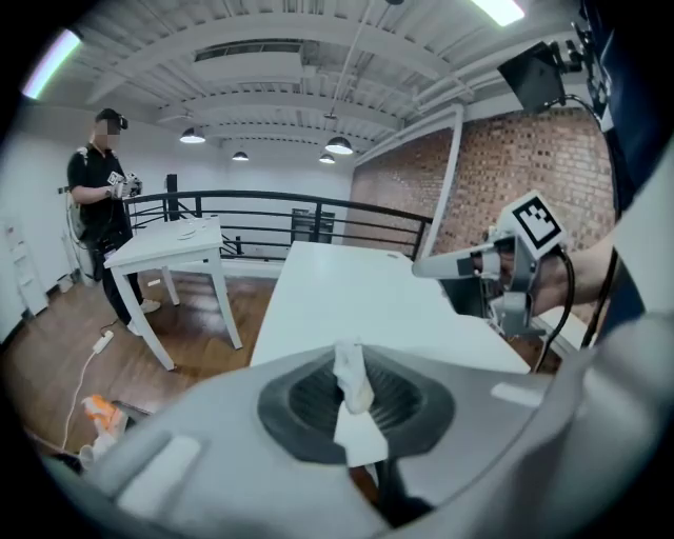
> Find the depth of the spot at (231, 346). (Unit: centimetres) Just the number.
90.5
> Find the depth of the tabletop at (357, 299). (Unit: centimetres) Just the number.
41.4
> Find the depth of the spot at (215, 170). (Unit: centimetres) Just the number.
396.5
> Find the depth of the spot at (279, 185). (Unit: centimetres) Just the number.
495.6
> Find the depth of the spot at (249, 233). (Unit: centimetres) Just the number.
463.6
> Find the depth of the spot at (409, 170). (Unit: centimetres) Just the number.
245.8
